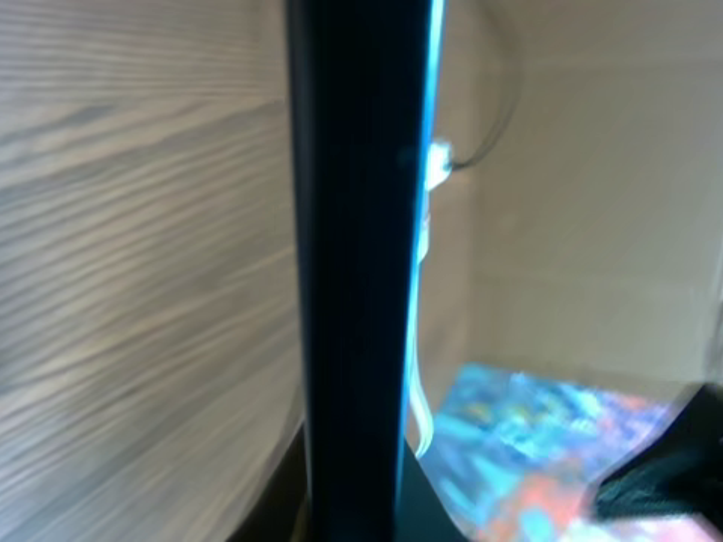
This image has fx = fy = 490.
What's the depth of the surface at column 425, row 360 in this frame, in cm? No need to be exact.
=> Approx. 78 cm.
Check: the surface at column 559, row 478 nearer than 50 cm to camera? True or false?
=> False.
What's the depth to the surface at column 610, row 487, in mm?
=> Approx. 210 mm.
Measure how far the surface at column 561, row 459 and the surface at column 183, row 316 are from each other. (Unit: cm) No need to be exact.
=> Approx. 101 cm.
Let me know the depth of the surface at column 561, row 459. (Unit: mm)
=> Approx. 1065 mm.
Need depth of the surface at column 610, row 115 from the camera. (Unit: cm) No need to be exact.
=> Approx. 81 cm.
